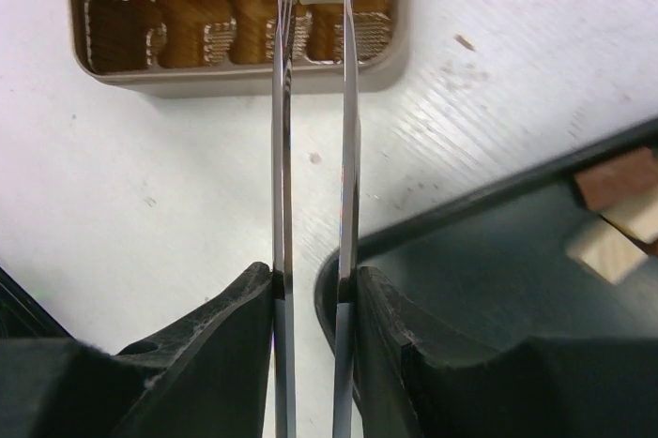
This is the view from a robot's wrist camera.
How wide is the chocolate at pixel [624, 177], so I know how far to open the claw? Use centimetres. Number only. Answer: 2.1
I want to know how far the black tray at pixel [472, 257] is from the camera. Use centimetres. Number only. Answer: 24.7
